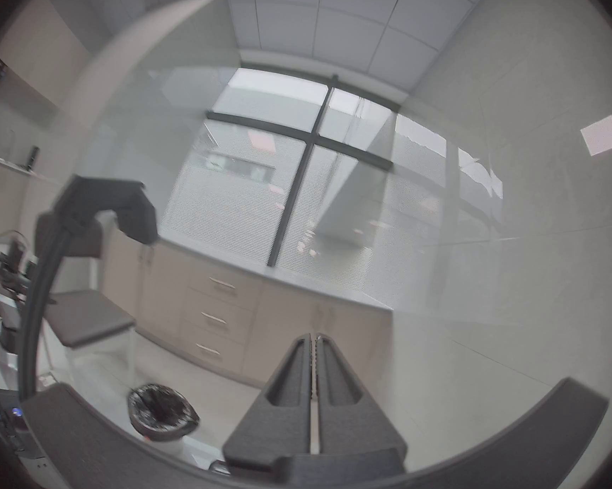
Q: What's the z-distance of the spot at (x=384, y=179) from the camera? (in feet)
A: ~5.4 ft
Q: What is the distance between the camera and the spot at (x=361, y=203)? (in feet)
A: ~5.3 ft
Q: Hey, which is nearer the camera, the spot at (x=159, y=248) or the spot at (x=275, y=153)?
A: The spot at (x=159, y=248)
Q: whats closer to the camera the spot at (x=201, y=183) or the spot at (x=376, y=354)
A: The spot at (x=376, y=354)
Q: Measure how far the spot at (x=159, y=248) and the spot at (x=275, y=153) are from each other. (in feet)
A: ~4.2 ft
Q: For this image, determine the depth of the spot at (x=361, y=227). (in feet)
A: ~5.3 ft
